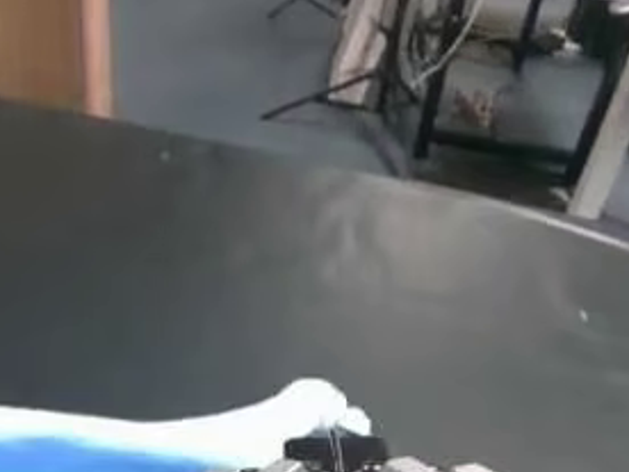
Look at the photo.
> Pixel (500, 128) nearer to the lens than pixel (532, 5)?
A: No
B: Yes
B
> From pixel (500, 128), how far is pixel (176, 384)?
A: 15.1 ft
B: 8.2 ft
B
> Say how far pixel (263, 311) is from pixel (543, 26).
A: 11.7 ft
B: 21.6 ft
A
> Any idea how far pixel (532, 5) is from pixel (538, 83)?
A: 1.3 ft
B: 0.6 ft
A
> nearer the camera? pixel (263, 311) or pixel (543, 26)
A: pixel (263, 311)
B: pixel (543, 26)
A
